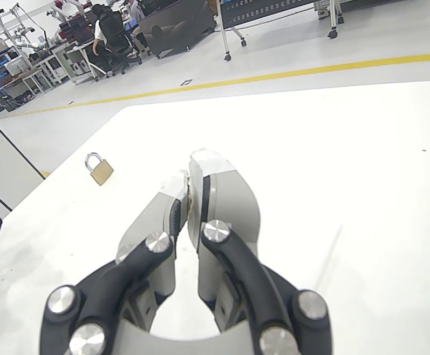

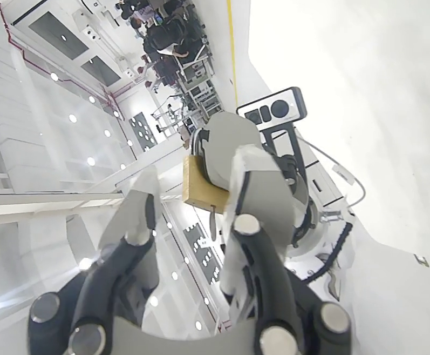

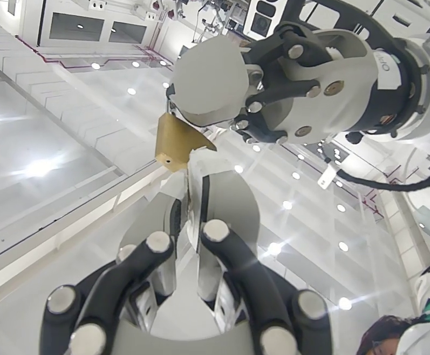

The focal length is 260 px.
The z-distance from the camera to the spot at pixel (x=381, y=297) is 5.1 m.
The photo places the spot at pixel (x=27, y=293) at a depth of 2.4 m.
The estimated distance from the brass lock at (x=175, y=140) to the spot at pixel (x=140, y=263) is 0.1 m.
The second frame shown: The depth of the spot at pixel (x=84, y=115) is 5.7 m.
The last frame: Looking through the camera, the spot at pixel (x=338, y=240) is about 5.6 m away.
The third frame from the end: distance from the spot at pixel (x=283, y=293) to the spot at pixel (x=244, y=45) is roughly 3.5 m
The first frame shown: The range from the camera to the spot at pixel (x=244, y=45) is 3.1 m.
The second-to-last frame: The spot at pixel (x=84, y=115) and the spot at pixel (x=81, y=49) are 1.6 m apart.
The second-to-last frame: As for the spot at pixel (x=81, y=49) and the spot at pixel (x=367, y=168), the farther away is the spot at pixel (x=81, y=49).
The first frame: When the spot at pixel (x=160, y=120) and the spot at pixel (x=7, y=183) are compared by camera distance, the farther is the spot at pixel (x=7, y=183).
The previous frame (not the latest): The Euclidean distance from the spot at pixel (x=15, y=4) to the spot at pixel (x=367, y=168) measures 6.4 m.
